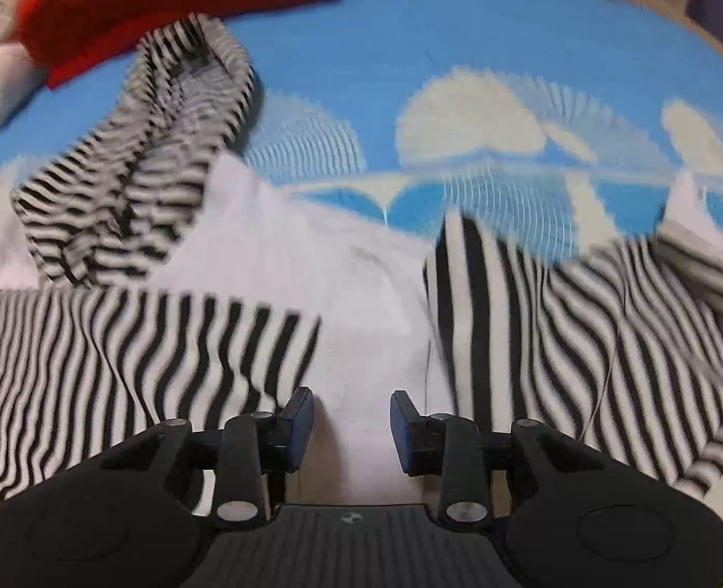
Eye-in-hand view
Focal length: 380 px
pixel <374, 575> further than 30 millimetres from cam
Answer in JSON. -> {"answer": true}
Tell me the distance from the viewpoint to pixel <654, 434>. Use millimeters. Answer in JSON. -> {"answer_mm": 152}
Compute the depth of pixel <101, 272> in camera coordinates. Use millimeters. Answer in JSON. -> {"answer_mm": 231}
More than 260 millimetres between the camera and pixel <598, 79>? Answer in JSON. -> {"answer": true}
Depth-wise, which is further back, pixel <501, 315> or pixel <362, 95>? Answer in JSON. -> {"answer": "pixel <362, 95>"}
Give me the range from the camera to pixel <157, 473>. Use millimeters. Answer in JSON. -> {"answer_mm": 63}
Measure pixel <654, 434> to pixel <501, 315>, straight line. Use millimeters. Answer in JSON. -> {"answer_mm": 116}
